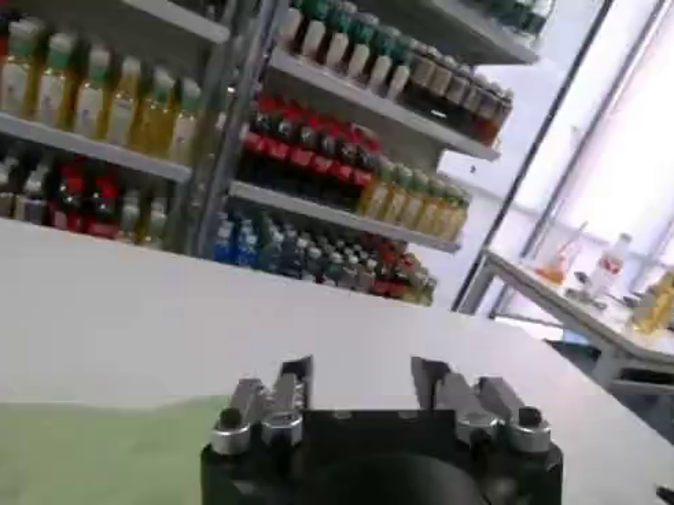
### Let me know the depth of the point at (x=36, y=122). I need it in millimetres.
1036

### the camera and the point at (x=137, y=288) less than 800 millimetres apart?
Yes

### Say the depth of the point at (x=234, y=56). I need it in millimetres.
1100

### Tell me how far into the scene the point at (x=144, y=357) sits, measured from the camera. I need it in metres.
0.369

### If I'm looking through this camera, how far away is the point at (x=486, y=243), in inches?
63.3

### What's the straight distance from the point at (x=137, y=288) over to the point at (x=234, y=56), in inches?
32.4

